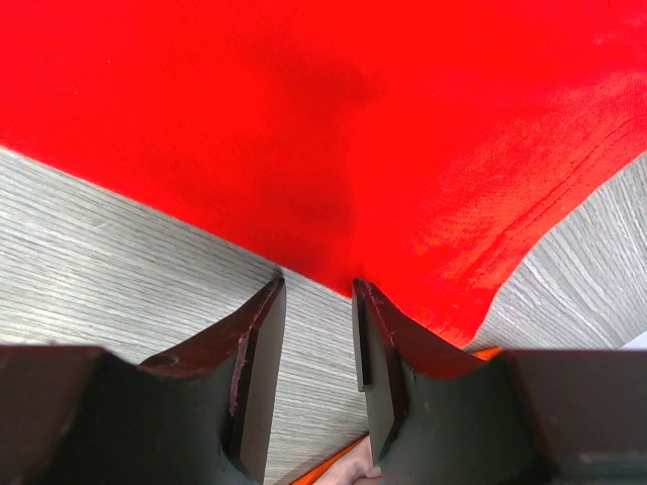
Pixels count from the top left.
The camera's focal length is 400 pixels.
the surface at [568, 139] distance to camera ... 5.7 inches
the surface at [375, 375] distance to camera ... 3.7 inches
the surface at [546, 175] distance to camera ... 6.1 inches
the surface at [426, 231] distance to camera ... 6.0 inches
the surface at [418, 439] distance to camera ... 2.4 inches
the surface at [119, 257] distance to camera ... 4.8 inches
